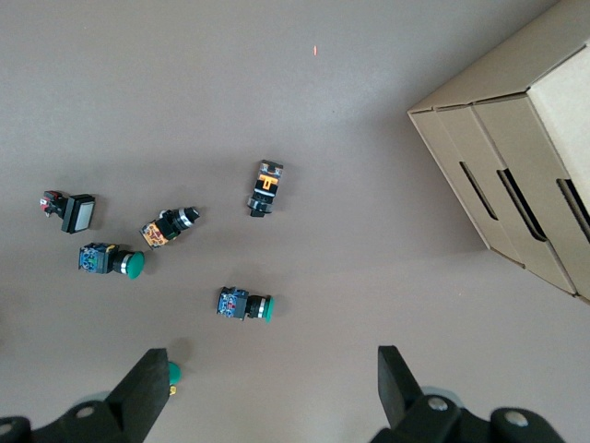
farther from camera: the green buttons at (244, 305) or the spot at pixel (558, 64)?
the green buttons at (244, 305)

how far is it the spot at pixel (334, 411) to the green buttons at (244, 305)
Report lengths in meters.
roughly 0.254 meters

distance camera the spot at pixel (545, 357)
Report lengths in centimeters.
roughly 58.5 centimeters

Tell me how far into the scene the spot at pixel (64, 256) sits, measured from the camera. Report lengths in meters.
roughly 0.513 meters

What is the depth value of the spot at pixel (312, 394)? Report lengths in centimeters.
roughly 58.4 centimeters

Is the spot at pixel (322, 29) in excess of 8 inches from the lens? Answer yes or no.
yes

